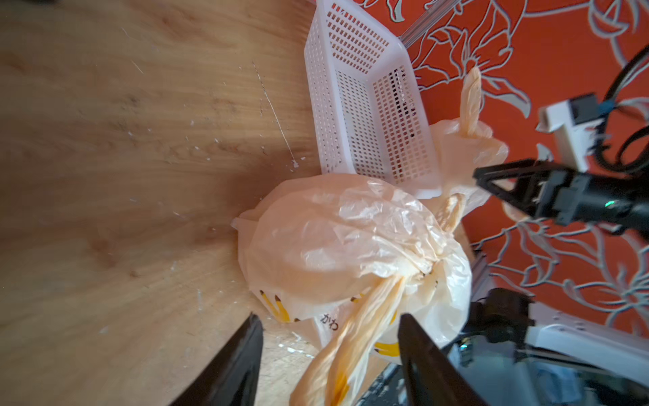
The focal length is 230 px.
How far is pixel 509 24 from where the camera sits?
0.623m

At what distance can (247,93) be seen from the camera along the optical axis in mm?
350

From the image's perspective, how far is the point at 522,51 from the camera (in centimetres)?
61.2

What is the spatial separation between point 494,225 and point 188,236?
832mm

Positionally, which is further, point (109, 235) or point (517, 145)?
point (517, 145)

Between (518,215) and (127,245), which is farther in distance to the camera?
(518,215)

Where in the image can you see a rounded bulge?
(326, 238)

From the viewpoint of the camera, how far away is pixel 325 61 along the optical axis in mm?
331

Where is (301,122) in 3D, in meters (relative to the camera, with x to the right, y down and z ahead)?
(-0.047, -0.123, 0.403)

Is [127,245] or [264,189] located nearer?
[127,245]

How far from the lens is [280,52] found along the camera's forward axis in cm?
41.6

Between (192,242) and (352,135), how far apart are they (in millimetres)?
342

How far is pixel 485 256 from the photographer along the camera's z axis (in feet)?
2.481

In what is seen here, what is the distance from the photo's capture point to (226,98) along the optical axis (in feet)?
1.072

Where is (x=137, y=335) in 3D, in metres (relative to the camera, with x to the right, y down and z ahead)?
(-0.176, 0.120, 0.210)

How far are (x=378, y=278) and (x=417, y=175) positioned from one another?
365 millimetres

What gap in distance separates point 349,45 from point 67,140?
1.514 feet

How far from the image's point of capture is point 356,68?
20.82 inches
